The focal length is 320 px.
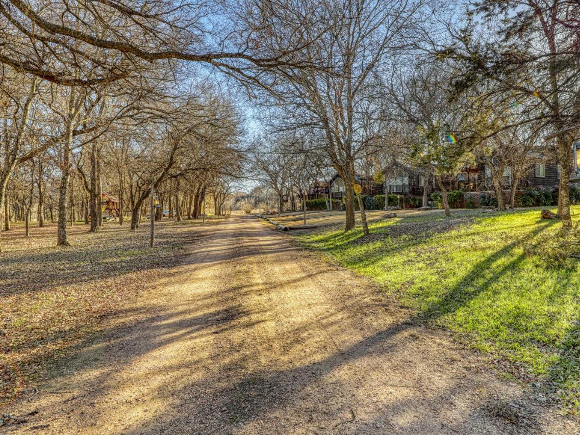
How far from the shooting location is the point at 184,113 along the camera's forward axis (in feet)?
28.1

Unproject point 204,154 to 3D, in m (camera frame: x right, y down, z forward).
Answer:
(-4.36, -3.23, 16.74)

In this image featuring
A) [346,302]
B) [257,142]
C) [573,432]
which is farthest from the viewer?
[257,142]

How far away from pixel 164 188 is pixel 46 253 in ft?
74.9

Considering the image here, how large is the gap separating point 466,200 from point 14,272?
31.3m

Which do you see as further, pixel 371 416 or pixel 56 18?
pixel 56 18

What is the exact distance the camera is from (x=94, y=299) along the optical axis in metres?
6.56

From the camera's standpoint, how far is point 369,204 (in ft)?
129

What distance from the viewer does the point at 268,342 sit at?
427 centimetres

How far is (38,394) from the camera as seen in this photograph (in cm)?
322

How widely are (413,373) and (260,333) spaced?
2.10 meters

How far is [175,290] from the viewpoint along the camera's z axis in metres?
7.03

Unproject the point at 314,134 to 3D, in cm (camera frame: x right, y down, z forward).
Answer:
(118, -385, 1501)

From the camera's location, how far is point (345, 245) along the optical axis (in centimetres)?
1280

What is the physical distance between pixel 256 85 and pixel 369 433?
5.14m

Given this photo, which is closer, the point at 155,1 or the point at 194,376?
the point at 194,376

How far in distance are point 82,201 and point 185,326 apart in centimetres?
4513

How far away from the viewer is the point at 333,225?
21.4 metres

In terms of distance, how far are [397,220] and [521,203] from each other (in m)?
11.9

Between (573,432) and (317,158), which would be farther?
(317,158)

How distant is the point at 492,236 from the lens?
32.2 ft

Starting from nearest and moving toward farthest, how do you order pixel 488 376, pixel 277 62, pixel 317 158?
pixel 488 376
pixel 277 62
pixel 317 158

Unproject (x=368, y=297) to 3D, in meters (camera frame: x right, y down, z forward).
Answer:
(1.54, 1.58, 6.31)
